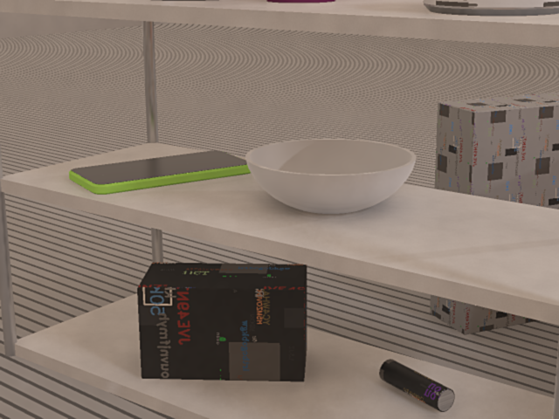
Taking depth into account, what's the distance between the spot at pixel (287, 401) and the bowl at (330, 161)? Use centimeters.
18.8 cm

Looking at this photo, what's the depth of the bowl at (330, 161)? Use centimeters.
76.7 cm

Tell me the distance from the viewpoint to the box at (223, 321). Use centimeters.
75.8 cm

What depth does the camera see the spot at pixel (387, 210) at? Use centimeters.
70.3 cm

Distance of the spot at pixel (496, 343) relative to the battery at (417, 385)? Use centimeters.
16.4 cm

